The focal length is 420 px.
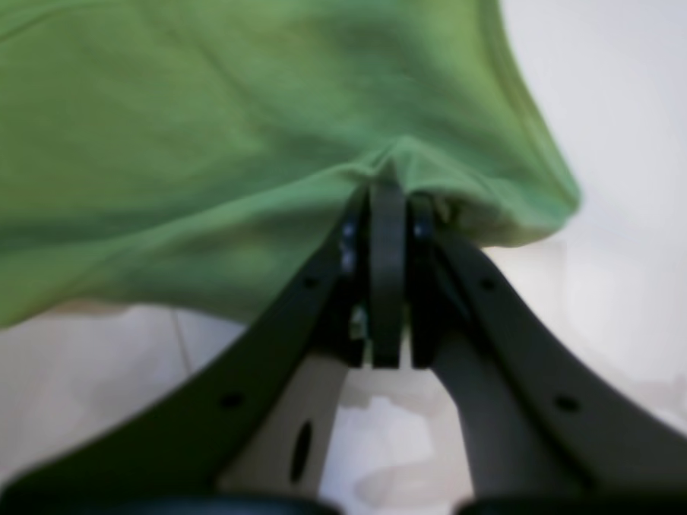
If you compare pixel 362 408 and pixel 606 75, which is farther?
pixel 362 408

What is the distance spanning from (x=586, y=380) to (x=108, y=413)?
260mm

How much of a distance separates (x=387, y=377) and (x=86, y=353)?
163mm

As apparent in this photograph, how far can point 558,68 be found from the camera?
162 mm

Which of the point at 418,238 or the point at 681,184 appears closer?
the point at 418,238

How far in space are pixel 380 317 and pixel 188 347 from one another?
16.4cm

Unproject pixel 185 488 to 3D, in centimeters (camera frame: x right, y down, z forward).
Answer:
(-1.6, 2.4, 4.6)

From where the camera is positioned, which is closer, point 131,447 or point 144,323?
point 131,447

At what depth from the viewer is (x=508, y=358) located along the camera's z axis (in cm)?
6.1

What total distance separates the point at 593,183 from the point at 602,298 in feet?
0.169

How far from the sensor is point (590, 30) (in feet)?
0.512

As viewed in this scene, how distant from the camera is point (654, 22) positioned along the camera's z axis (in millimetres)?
150

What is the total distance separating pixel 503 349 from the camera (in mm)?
64

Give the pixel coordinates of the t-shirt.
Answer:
[176,133]

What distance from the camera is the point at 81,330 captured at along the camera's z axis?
24.1 centimetres

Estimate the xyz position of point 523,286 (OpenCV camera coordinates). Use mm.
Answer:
(83, 13, 182)

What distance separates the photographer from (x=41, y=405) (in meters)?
0.258

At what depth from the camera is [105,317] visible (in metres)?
0.235
